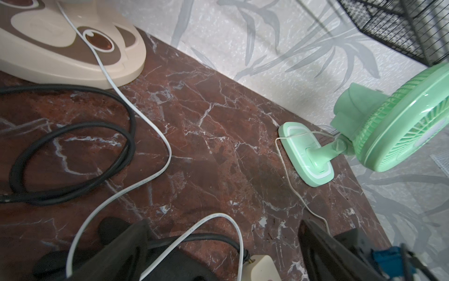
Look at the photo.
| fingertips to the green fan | 338 mm |
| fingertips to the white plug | 159 mm |
